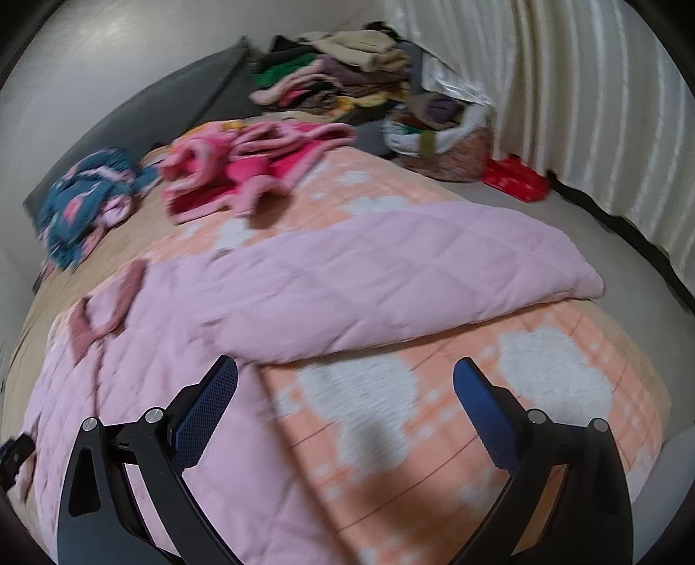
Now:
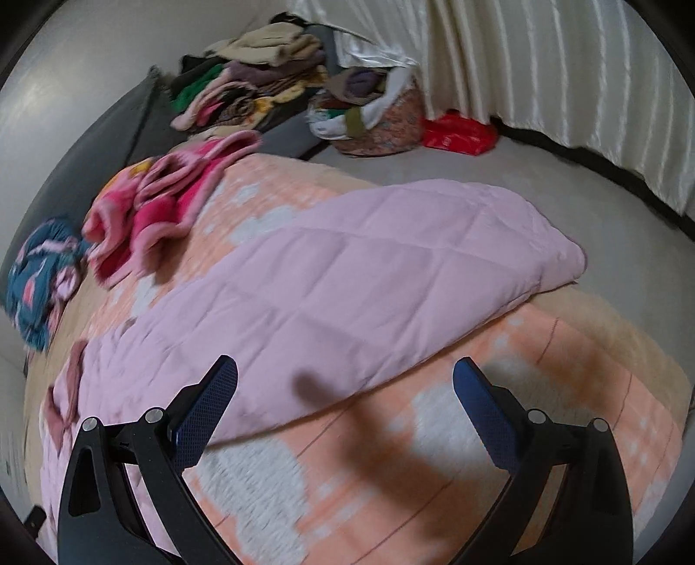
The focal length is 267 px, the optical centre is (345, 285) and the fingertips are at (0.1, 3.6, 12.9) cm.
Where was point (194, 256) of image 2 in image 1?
[301, 214]
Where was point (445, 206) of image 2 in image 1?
[524, 228]
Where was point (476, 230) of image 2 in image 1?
[542, 247]
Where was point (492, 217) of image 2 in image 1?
[551, 243]
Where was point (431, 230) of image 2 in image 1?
[516, 239]
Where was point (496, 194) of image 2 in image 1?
[553, 231]
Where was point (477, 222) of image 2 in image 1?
[543, 243]
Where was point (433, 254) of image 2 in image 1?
[518, 253]
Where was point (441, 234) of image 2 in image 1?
[522, 244]
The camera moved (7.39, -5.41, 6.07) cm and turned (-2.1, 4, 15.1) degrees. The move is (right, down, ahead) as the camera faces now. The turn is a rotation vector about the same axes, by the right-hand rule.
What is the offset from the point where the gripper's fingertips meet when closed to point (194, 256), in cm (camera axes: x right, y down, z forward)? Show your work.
In image 1: (301, 214)
Lens distortion: too large to triangulate
Estimated depth ~ 28.1 cm
Right of the camera ~ -18.1 cm
Down from the camera ~ -3.4 cm
From the fingertips = (right, down, depth) - fingertips = (-18.1, -3.4, 28.1) - (0.1, 3.6, 12.9) = (-18.2, -7.0, 15.2) cm
Between the fingers? no
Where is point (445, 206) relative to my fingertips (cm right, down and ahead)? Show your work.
In image 1: (524, 228)
Lens distortion: too large to triangulate
Estimated depth ~ 17.3 cm
Right of the camera ~ 7.0 cm
Down from the camera ~ -5.5 cm
From the fingertips = (right, down, depth) - fingertips = (7.0, -5.5, 17.3) - (0.1, 3.6, 12.9) = (6.9, -9.1, 4.4) cm
Between the fingers? no
